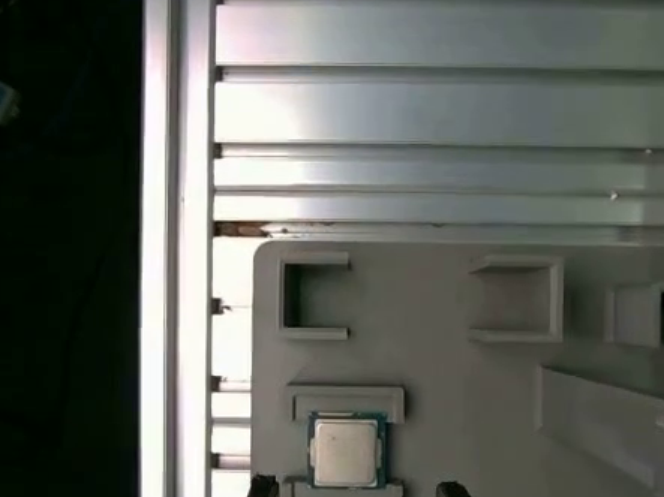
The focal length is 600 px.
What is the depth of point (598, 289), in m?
0.30
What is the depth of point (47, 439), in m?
1.15
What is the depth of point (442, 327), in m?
0.30
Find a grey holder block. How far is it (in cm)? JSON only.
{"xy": [523, 315], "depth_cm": 29.5}
